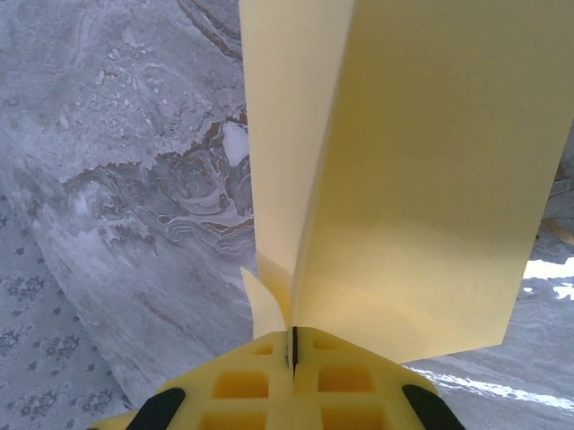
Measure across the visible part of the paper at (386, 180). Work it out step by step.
Real size: about 9.8 cm
Edges: (252, 180), (552, 180)
Apparent size = 552 - 252 = 300 px
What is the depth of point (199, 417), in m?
0.06
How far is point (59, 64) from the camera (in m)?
0.21
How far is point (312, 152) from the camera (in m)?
0.11
